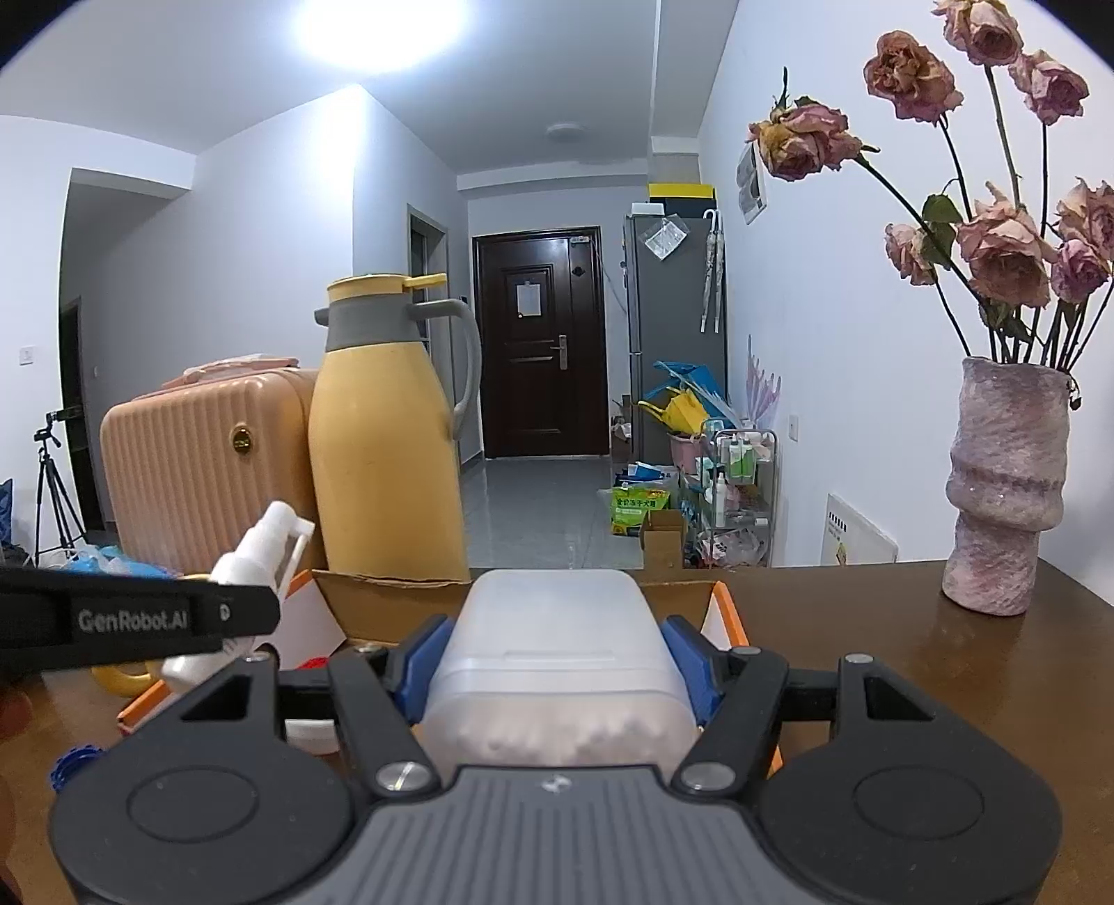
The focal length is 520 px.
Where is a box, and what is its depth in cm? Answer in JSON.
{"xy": [663, 529], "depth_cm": 210.4}
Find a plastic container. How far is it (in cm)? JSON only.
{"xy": [605, 689], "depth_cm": 9.1}
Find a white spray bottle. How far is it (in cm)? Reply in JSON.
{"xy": [257, 560], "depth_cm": 18.1}
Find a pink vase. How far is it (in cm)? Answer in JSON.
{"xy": [1000, 516], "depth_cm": 33.7}
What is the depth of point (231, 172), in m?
2.264
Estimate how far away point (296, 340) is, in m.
2.524
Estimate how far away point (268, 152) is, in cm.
221.3
